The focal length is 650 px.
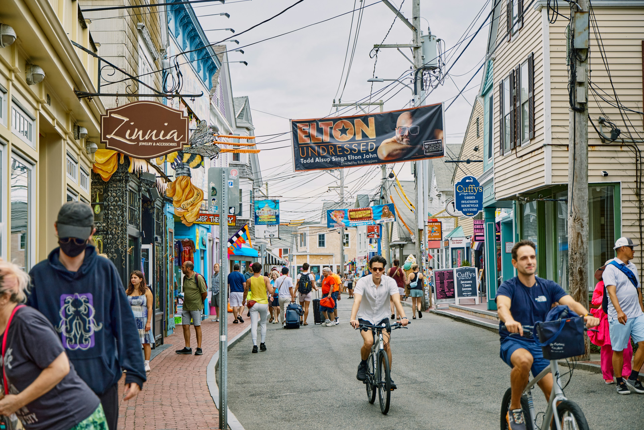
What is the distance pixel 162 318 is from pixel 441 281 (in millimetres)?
11379

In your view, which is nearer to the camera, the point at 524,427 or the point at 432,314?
the point at 524,427

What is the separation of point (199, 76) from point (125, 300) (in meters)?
22.9

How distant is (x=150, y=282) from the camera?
50.0ft

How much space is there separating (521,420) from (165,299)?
12.4 meters

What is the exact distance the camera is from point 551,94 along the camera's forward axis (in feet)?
45.7

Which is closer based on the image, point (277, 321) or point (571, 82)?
point (571, 82)

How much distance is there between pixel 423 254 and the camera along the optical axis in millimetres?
25375

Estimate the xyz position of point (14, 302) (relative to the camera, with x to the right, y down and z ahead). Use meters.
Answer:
(-1.43, 0.41, 3.05)

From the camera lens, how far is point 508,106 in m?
16.5

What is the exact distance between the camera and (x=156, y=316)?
14.6 meters

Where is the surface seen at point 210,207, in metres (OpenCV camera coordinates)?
(-1.98, -0.14, 11.66)

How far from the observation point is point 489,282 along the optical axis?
2092cm

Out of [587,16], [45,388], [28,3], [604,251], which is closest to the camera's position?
[45,388]

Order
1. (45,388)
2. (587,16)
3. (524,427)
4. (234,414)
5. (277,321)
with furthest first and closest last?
(277,321), (587,16), (234,414), (524,427), (45,388)

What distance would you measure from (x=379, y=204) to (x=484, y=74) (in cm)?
4105

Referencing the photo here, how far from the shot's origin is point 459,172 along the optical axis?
34781 mm

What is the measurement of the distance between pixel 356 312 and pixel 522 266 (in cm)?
320

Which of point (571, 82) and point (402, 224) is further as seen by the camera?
point (402, 224)

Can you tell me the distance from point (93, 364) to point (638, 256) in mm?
12256

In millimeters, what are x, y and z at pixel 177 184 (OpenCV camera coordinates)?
(-3377, -711, 15336)

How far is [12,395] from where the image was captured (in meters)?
2.92

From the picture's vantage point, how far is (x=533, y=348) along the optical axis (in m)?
5.21
